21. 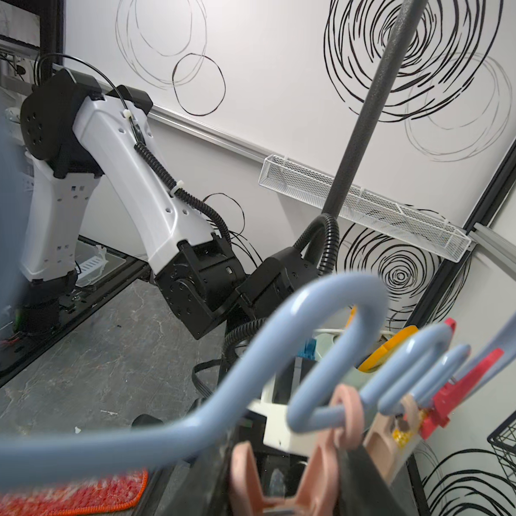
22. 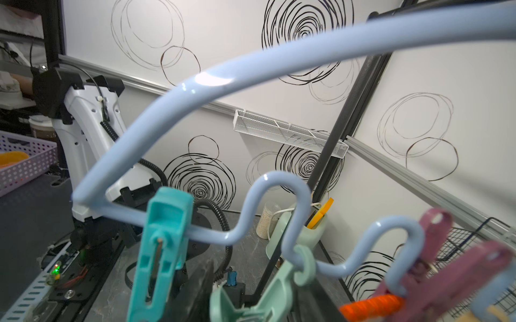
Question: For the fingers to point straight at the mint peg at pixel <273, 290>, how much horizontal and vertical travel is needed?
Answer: 1.0 cm to the right / 0.9 cm down

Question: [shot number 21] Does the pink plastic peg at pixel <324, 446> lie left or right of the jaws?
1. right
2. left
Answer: 1.

